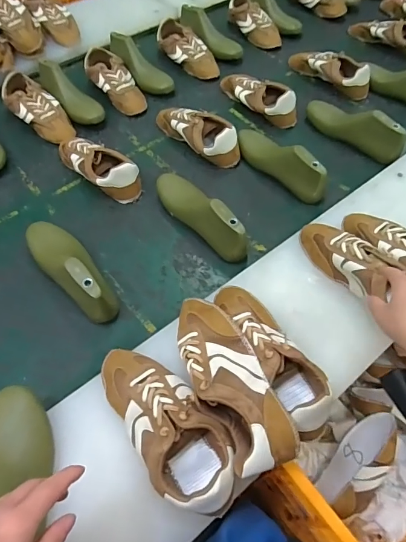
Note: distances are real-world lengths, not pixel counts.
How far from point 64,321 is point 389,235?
572 millimetres

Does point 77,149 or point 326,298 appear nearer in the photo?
point 326,298

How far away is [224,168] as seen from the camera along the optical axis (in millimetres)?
861

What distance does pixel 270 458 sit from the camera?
428mm

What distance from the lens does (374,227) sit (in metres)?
0.644

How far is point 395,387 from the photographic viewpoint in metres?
0.411

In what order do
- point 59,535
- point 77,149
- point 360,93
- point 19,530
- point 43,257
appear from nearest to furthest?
1. point 19,530
2. point 59,535
3. point 43,257
4. point 77,149
5. point 360,93

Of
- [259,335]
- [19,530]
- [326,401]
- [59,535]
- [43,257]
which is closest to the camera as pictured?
[19,530]

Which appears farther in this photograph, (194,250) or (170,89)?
(170,89)

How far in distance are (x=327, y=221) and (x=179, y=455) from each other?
1.661ft

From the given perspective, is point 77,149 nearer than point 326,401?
No

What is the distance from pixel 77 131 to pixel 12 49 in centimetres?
33.0

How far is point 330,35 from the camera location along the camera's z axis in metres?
1.189

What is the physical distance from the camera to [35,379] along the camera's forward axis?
604 millimetres

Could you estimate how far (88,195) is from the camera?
81.9 centimetres

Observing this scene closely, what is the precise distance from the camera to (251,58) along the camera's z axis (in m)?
1.124

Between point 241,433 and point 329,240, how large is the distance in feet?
1.096

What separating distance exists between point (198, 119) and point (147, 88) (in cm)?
25.6

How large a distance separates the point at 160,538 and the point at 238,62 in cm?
112.8

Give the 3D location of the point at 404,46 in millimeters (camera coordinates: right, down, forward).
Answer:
(583, -648, 1093)

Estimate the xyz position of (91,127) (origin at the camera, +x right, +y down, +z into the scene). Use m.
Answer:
(-0.279, -0.359, 0.947)

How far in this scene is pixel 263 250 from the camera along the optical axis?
73.5 cm

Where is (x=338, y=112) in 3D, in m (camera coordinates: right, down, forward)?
(0.313, -0.366, 0.876)
